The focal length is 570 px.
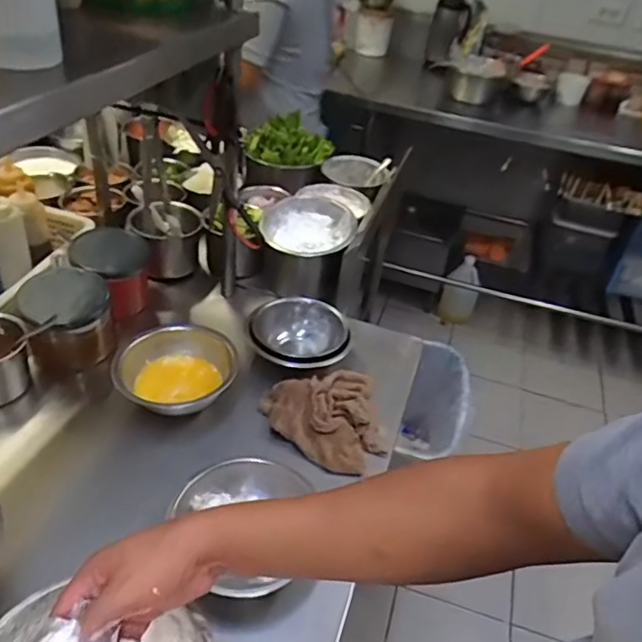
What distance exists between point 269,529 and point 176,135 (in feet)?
3.608

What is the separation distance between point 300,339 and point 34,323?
0.413 metres

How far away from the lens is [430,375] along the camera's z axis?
165.3 cm

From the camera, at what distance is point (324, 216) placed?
43.93 inches

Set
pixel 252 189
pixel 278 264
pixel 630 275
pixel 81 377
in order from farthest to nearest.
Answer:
1. pixel 630 275
2. pixel 252 189
3. pixel 278 264
4. pixel 81 377

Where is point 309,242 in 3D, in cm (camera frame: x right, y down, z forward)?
(-2.3, -15.0, 109.0)

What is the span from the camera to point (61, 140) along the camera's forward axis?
4.459 feet

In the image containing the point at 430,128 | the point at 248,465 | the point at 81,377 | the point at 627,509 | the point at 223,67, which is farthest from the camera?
the point at 430,128

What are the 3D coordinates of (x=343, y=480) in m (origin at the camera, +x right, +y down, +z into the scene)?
(0.031, 0.218, 0.780)

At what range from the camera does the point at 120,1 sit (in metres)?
0.725

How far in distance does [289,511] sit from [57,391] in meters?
0.568

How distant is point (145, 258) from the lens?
3.499 ft

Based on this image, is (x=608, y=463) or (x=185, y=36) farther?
(x=185, y=36)

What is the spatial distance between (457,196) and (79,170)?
6.662 feet

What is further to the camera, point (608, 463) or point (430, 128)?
point (430, 128)

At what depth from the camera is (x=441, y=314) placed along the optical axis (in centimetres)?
255.6

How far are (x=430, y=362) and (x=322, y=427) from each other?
2.813 feet

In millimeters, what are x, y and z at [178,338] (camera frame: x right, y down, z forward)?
(-216, 26, 868)

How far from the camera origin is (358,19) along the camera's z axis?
8.553ft

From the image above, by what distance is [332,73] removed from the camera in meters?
1.818

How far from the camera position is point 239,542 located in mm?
444

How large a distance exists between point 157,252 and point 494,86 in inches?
76.29

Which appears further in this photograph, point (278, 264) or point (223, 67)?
point (278, 264)
